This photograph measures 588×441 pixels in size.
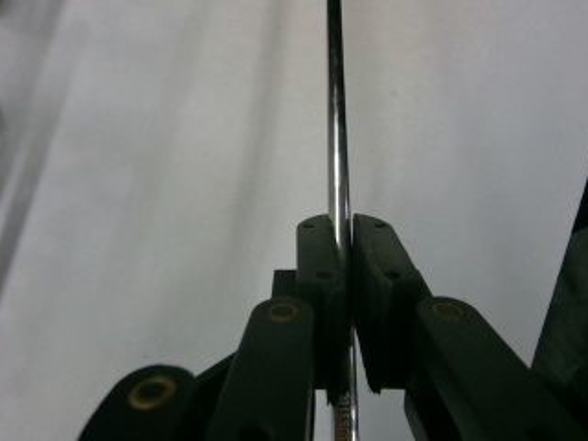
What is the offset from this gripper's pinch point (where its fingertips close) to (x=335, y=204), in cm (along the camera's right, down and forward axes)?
(-0.5, -1.0, -2.2)

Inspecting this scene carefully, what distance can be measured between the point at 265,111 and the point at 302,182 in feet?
0.11

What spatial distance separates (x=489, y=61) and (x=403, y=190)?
0.07m

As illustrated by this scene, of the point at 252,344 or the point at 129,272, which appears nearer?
the point at 252,344

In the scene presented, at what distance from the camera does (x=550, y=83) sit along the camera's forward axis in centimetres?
16.1

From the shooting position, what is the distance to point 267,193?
16.2 centimetres

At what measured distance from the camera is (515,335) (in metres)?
0.16

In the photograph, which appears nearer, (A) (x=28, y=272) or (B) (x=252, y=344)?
(B) (x=252, y=344)

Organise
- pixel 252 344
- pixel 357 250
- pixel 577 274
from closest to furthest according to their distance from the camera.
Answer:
pixel 252 344, pixel 357 250, pixel 577 274

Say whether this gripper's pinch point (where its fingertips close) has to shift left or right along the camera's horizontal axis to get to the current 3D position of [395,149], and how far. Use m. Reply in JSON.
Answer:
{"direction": "right", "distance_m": 0.027}

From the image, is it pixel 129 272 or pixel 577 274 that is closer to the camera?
pixel 129 272

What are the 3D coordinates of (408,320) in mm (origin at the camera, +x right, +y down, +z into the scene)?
(21, 18, 72)

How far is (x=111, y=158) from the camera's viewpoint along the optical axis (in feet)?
0.54

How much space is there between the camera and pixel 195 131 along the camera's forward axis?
16.4cm

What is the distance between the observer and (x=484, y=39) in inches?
6.38

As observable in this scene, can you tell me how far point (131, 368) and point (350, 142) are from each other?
12.7cm

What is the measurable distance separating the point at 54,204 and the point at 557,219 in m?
0.21

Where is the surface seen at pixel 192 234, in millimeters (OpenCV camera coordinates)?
(-41, 6, 163)

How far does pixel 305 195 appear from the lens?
0.530ft

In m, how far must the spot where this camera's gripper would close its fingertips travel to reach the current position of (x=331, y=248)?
0.03

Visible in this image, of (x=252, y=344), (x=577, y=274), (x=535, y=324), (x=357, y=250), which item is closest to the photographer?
(x=252, y=344)

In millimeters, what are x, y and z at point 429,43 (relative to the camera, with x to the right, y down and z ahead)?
(56, -74, 163)

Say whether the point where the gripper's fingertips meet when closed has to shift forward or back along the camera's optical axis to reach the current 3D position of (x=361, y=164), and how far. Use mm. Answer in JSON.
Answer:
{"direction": "forward", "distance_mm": 49}

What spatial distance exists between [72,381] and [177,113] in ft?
0.38

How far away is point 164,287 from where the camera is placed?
162 millimetres

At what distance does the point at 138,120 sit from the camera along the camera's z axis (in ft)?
0.54

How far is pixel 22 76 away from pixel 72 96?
23mm
